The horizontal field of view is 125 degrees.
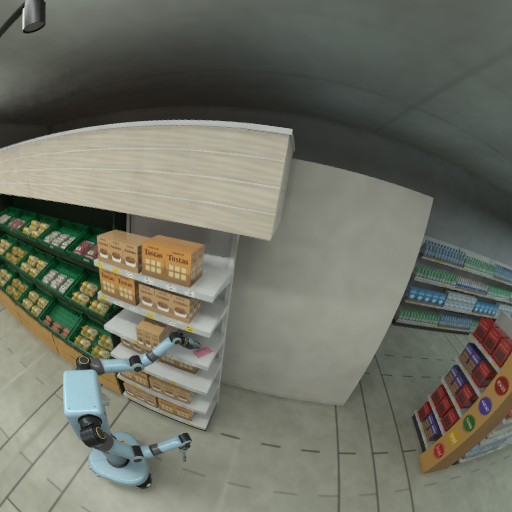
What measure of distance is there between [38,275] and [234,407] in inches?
104.92

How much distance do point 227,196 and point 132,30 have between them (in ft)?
6.453

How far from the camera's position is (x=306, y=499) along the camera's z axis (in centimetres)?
117.8

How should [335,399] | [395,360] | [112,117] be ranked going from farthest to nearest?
1. [112,117]
2. [395,360]
3. [335,399]

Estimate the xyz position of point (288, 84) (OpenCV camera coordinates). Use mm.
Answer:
(416, -2196, 2424)

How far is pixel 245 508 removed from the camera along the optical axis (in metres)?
1.079

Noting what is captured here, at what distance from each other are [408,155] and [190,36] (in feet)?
13.342

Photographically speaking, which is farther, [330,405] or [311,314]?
[330,405]

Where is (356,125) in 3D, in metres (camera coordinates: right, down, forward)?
(1.792, -2.327, 3.467)

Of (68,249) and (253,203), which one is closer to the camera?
(253,203)

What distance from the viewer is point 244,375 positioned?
91.96 inches

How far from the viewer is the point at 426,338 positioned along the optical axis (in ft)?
12.206

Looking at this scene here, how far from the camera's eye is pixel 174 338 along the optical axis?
4.285ft

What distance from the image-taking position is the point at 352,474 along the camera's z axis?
4.571 ft

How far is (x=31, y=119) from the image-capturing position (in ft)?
11.129

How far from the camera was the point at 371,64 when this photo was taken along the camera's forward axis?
1438mm

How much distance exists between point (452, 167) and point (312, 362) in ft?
15.137

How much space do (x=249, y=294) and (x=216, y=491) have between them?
5.921 ft

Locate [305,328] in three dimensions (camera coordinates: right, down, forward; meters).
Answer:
(0.447, 0.655, 2.016)

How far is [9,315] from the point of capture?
2.164 metres

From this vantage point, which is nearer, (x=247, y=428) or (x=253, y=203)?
(x=253, y=203)

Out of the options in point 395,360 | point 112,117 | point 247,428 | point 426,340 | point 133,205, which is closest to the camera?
point 133,205

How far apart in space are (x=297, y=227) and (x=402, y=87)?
1922 millimetres
